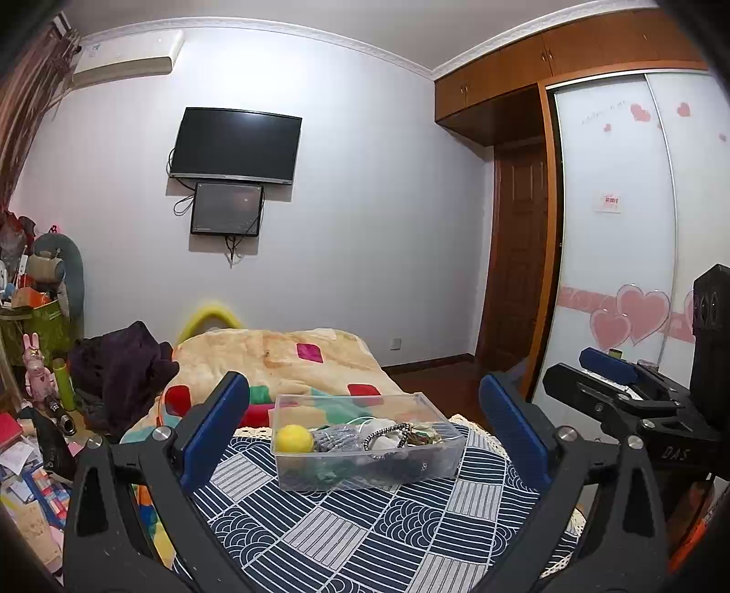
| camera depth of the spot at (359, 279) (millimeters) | 1850 |
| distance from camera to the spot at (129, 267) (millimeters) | 1163 |
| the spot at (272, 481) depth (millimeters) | 299 |
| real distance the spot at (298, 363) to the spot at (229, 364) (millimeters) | 211 |
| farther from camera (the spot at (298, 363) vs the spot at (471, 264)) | spot at (471, 264) |
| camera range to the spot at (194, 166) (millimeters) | 1196 |
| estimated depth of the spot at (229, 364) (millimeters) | 741 |
